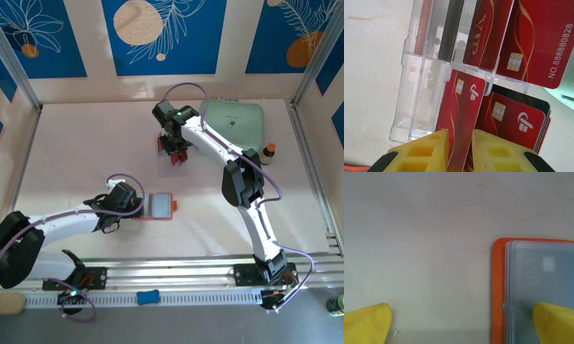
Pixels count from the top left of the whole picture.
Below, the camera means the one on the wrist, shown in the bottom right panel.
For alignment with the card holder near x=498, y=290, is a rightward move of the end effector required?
yes
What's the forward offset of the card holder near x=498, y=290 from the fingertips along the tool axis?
1.5 centimeters
